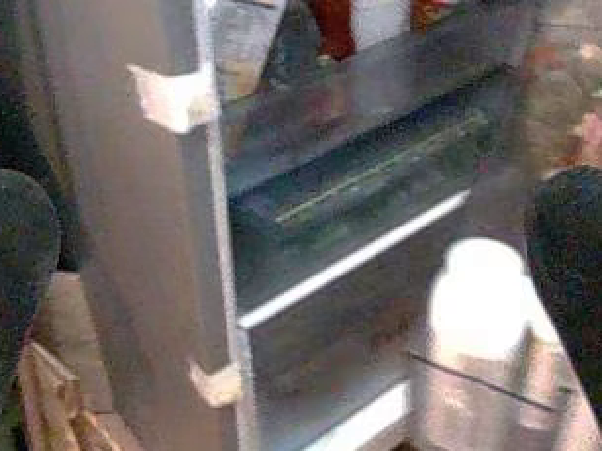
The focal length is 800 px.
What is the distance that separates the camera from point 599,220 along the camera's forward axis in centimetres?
8.8

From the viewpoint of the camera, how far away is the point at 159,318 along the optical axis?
0.634 m

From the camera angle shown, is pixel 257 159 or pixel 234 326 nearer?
pixel 234 326

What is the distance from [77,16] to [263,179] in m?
0.272

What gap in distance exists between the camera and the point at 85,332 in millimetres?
831

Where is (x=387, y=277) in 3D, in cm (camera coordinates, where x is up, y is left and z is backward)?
(-4.6, -7.6, -72.5)

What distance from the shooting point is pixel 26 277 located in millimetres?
90

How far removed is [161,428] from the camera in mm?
790

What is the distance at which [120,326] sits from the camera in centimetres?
74.6

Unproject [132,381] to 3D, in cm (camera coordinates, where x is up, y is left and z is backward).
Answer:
(-15.6, 17.0, -79.9)

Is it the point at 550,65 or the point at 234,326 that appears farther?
the point at 550,65

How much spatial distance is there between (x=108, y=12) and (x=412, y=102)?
1.355ft

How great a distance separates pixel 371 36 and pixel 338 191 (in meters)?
0.147

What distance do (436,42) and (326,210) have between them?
0.202 metres

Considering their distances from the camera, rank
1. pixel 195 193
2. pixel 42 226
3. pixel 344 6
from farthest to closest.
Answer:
pixel 344 6, pixel 195 193, pixel 42 226

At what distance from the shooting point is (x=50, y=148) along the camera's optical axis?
66.5 cm

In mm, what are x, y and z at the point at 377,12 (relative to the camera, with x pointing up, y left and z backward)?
(194, -69, -724)

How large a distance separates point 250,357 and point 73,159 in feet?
0.702

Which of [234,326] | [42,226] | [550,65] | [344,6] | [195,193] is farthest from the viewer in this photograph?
[550,65]

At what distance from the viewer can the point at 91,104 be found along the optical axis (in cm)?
55.1

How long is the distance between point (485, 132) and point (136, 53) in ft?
1.529

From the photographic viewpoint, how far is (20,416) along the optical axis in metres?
0.763

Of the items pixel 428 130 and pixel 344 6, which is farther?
pixel 428 130
